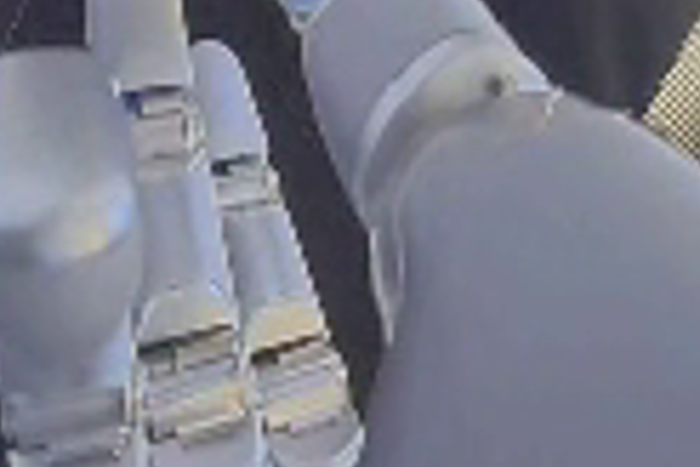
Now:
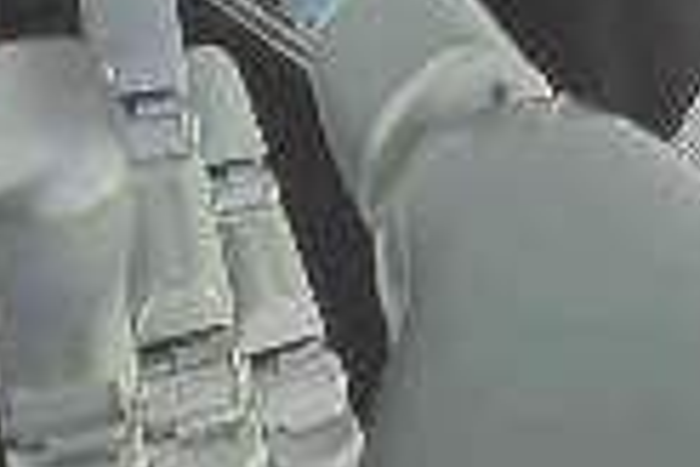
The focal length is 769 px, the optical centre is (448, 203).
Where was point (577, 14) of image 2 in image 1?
out of view
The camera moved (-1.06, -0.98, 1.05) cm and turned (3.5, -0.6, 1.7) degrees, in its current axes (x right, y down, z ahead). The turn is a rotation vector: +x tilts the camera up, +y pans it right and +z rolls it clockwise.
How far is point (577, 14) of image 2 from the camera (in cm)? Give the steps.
Same point in image 1: out of view, so can't triangulate
Depth ≈ 134.7 cm
